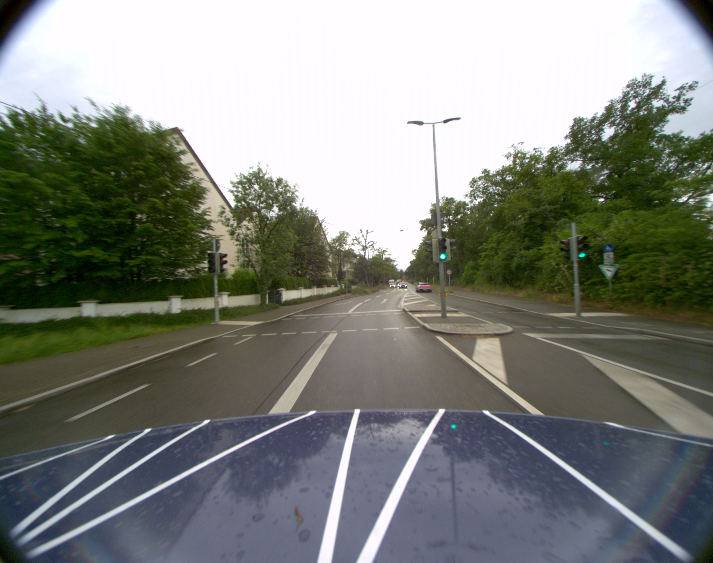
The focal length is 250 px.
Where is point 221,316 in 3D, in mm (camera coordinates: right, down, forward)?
(-7118, 1691, 13099)

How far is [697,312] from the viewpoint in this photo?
8.30 meters

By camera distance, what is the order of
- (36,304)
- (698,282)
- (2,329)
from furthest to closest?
(36,304)
(2,329)
(698,282)

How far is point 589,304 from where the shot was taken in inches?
510

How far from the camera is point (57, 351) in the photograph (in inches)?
266

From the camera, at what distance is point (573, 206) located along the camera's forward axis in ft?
74.1

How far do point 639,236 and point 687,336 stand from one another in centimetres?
765

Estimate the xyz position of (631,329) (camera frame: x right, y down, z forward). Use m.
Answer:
(8.92, 1.46, 8.16)

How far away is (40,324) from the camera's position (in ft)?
30.5

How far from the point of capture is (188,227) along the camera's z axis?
1066 centimetres

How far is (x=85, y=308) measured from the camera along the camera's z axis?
961cm

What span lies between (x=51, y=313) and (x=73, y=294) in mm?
902

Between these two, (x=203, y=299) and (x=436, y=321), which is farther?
(x=203, y=299)

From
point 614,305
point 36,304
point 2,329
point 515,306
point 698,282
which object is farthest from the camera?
point 515,306

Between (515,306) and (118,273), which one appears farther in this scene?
(515,306)

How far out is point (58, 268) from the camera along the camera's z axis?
10.9 metres

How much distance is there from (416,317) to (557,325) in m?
5.09

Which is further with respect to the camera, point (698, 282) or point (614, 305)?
point (614, 305)

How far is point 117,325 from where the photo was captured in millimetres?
9823

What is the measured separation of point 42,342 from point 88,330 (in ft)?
6.55

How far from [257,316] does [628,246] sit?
1746 centimetres

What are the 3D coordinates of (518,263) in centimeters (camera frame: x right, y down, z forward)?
(1427, -186, 2221)

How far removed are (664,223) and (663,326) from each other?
157 inches
